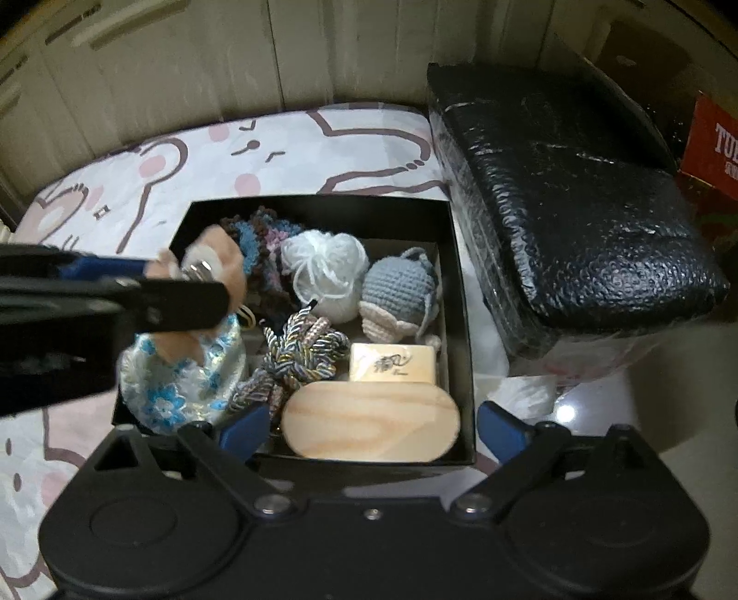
- depth order the spot at pixel x=266, y=333 vs the spot at pixel x=525, y=408 - farther: spot at pixel x=525, y=408
- the spot at pixel x=310, y=174 to the spot at pixel x=528, y=362 depth separation (centimeters): 8.9
- camera-to-spot at pixel x=323, y=352 distance (centimeters): 19.5
- depth to the spot at pixel x=157, y=166 (centimeters): 30.5
